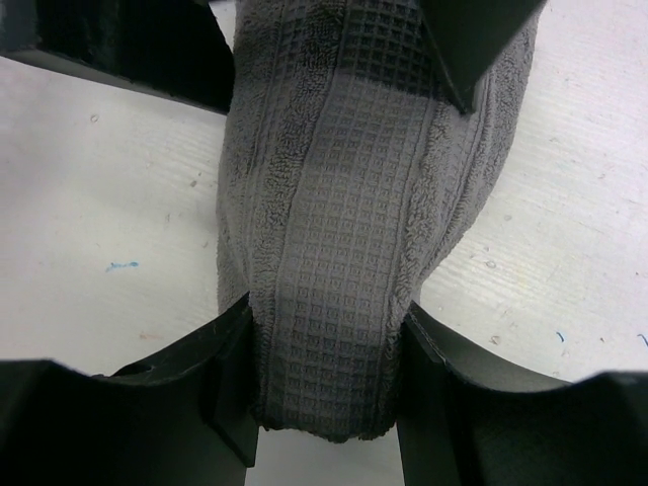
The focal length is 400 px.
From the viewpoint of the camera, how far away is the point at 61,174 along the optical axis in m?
0.20

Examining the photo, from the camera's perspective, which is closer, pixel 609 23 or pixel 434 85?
pixel 434 85

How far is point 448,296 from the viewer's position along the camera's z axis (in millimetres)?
190

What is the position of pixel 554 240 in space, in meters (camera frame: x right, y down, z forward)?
(0.108, -0.004, 0.193)

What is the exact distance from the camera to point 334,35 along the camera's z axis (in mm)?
113

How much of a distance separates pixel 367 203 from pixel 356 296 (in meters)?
0.03

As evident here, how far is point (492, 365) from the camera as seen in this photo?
7.8cm

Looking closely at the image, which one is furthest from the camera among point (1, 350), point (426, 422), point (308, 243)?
point (1, 350)

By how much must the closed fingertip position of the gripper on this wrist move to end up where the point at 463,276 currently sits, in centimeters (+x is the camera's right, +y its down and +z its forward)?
(6.4, -0.5, 4.2)

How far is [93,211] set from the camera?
0.20m

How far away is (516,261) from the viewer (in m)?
0.19

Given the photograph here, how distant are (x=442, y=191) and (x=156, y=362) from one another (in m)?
0.08

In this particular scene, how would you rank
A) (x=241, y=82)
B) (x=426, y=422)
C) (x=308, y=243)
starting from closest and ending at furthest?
(x=426, y=422)
(x=308, y=243)
(x=241, y=82)

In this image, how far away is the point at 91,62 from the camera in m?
0.11

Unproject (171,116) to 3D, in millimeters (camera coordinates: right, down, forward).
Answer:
(-83, -68, 204)

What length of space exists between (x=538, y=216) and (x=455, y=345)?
0.13 m

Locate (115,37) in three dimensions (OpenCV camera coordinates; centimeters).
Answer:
(-6.1, -5.9, 11.1)

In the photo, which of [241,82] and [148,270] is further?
[148,270]

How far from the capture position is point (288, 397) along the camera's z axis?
0.11m

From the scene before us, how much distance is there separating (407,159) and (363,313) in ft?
0.14

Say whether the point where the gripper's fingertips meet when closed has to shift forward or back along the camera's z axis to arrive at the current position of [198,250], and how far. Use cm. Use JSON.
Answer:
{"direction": "forward", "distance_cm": 4.5}

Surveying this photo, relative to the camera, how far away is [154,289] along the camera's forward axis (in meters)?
0.19

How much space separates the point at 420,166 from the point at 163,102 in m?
0.16

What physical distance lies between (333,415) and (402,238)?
51 mm

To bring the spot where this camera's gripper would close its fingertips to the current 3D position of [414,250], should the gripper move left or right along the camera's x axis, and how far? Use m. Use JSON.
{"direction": "right", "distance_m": 0.024}

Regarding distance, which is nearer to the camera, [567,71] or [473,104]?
[473,104]

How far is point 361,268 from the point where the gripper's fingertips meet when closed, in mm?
46
